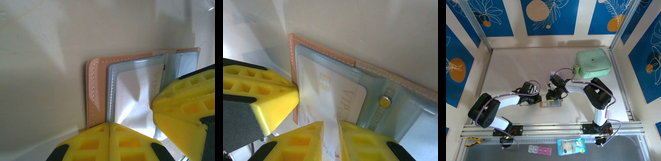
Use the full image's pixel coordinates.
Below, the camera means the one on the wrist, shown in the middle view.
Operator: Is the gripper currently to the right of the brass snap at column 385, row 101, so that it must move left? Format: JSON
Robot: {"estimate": false}
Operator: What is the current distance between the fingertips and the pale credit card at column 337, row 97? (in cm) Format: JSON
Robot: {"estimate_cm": 2.4}
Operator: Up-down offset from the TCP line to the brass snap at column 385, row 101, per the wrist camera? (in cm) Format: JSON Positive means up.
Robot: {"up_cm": 3.3}
